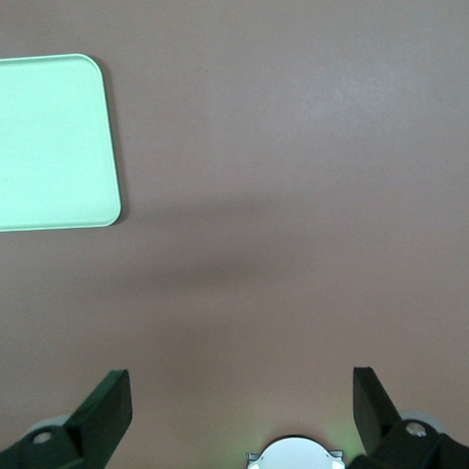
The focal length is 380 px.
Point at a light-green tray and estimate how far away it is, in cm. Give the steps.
Location: (33, 160)
Edge pixels: (28, 58), (36, 229)
Span in pixels = √((36 - 28)² + (229 - 58)²) = 171 px
Real span ≈ 26.9 cm
Distance from the camera = focal length · real span / span in pixels = 380 · 26.9 / 171 = 59.8 cm
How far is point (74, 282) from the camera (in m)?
0.660
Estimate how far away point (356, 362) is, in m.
0.672
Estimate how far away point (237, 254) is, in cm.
63.6
